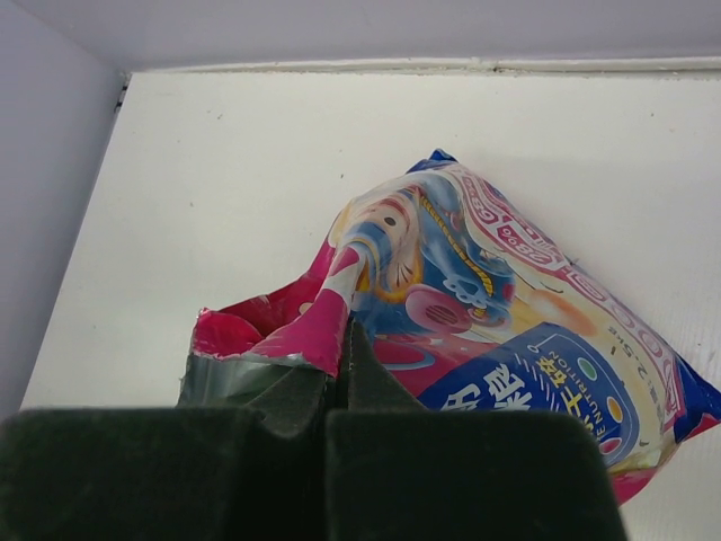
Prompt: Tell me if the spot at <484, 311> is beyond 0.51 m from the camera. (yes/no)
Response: no

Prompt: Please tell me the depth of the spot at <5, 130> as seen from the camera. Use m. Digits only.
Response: 0.643

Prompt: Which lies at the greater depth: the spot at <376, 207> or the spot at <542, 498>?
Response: spot at <376, 207>

